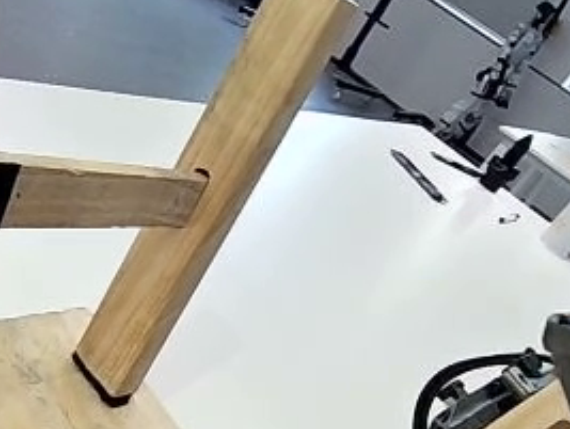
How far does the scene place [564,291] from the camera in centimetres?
110.9

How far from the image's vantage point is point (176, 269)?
0.29 metres

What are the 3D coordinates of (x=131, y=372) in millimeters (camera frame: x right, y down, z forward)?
(-76, 78, 307)

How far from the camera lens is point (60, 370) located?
12.34 inches

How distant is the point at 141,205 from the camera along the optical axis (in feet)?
0.84

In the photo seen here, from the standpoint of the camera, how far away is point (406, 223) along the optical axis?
92.5 cm

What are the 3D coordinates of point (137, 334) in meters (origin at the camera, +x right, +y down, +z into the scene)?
(-0.071, 0.057, 0.301)

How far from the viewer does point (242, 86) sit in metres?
0.27

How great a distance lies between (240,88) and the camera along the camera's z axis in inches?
10.52

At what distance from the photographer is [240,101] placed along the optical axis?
0.27 metres

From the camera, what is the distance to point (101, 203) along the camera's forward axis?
0.24m

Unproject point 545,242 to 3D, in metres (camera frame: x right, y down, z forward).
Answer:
(0.513, 0.059, 1.316)
